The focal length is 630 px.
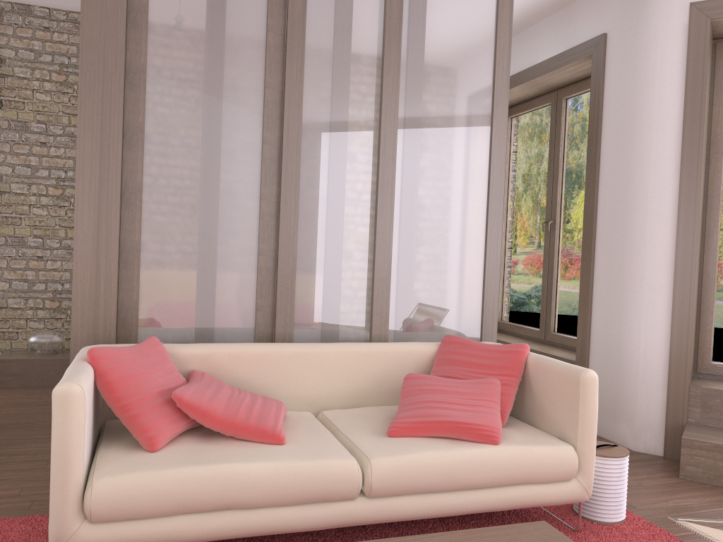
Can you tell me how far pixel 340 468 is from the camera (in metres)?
2.37

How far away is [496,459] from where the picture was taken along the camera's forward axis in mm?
2581

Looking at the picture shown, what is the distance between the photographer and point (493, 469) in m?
2.57

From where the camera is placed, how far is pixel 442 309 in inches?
144

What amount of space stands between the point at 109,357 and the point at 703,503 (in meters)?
3.01

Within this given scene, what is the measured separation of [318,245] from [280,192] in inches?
14.0

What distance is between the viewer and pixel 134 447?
7.96 feet

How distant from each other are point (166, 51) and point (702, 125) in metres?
3.20

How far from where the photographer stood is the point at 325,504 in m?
2.38

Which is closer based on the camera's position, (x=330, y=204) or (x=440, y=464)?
(x=440, y=464)

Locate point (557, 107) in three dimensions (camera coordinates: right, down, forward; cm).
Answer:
(174, -145, 555)

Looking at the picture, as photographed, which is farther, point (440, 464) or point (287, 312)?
point (287, 312)

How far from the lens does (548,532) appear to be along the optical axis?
6.35ft

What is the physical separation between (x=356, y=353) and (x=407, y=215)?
860 mm

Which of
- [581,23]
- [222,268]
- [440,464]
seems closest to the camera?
[440,464]

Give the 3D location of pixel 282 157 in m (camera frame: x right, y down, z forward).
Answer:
(-0.42, -0.61, 3.35)

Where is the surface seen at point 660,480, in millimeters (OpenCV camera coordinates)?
(1711, 1198, 3584)

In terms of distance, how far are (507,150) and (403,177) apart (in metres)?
3.12

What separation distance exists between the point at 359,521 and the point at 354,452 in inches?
10.9

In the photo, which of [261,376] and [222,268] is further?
[222,268]

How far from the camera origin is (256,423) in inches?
100

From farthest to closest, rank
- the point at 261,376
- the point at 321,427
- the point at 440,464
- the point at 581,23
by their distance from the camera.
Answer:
the point at 581,23 → the point at 261,376 → the point at 321,427 → the point at 440,464

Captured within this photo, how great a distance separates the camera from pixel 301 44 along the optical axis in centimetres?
336
